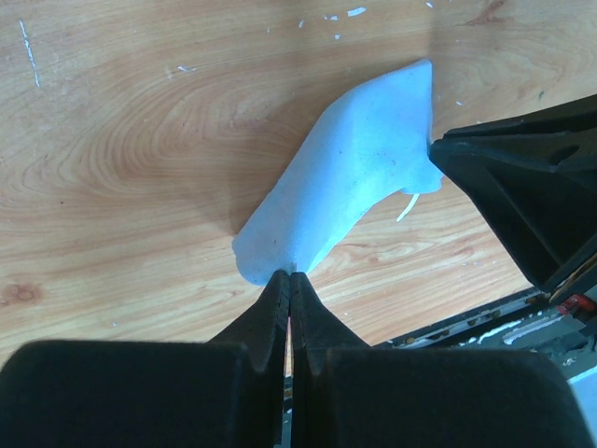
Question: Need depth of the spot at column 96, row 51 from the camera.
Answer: I'd say 15 centimeters.

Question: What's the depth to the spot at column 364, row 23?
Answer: Close to 18 centimeters.

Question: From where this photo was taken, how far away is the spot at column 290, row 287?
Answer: It's about 12 centimeters away.

